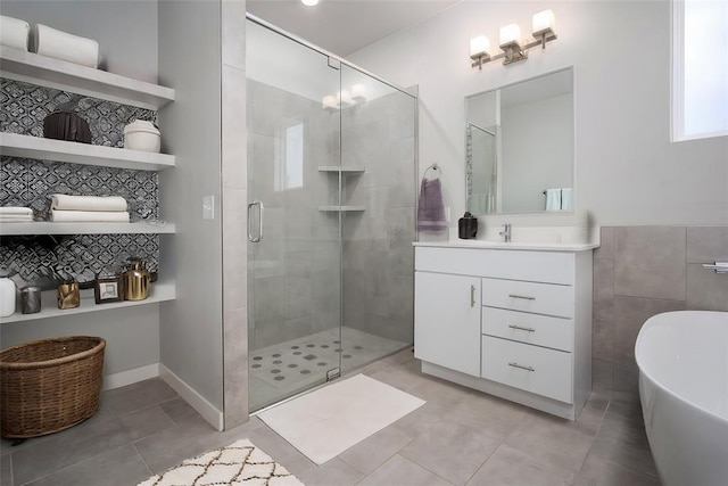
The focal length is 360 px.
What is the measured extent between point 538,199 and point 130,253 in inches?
106

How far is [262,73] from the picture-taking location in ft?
6.50

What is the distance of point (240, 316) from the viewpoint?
6.02ft

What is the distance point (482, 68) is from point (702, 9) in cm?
117

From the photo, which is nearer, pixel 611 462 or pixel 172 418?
pixel 611 462

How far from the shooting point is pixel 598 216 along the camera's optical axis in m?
2.13

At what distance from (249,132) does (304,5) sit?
1.47 m

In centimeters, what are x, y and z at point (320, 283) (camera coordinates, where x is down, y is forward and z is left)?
(28, 241, 30)

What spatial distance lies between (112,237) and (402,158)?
6.92 ft

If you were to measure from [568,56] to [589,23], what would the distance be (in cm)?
19

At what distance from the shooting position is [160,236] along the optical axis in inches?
95.3

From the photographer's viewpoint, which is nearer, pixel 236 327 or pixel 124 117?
pixel 236 327

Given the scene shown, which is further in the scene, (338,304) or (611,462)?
(338,304)

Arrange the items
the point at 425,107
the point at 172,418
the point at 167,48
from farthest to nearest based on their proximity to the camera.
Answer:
1. the point at 425,107
2. the point at 167,48
3. the point at 172,418

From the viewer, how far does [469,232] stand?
2.61m

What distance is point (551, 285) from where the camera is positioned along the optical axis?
1856 mm

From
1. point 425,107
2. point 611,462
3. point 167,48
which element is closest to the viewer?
point 611,462

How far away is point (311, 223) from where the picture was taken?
7.61ft

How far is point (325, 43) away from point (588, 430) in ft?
11.6

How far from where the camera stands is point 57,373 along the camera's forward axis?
5.63 ft

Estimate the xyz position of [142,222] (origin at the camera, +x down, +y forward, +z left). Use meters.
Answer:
(-0.13, 2.22, 1.37)

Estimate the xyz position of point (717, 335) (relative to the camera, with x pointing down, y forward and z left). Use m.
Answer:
(0.41, 1.61, -1.58)

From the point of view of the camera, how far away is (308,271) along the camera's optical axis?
234 centimetres
